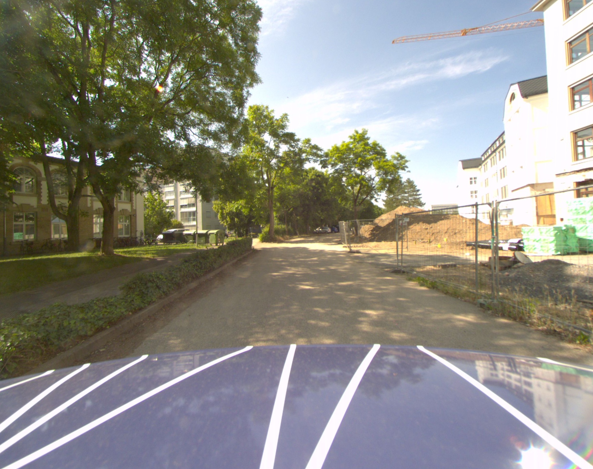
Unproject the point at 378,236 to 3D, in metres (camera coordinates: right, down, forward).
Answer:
(8.40, 0.12, 25.50)

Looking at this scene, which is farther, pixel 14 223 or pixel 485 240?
pixel 14 223

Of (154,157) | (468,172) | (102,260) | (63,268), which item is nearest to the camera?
(154,157)

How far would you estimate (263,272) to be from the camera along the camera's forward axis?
9.61 meters

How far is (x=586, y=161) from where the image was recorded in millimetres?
19421

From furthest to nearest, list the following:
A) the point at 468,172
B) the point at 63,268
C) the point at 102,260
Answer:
the point at 468,172, the point at 102,260, the point at 63,268

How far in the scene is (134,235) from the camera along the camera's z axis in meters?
25.7

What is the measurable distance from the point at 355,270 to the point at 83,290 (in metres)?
8.64

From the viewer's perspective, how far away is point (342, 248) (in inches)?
740

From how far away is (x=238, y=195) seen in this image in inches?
447

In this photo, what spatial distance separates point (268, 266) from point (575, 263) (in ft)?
41.3

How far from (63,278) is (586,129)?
3385cm

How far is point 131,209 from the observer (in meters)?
25.5

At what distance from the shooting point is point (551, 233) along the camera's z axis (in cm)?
1165

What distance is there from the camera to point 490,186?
60.7 metres

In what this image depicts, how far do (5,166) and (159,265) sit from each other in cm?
1079

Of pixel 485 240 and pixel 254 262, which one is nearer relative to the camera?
pixel 254 262

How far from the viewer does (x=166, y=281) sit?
5.88 m

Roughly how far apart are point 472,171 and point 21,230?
297ft

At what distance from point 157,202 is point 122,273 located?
3596 centimetres

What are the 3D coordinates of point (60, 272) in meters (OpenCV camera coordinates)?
(-8.81, 1.42, 9.22)

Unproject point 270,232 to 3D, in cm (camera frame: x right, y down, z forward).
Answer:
(-274, -29, 2614)

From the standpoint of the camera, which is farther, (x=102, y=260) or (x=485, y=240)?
(x=485, y=240)
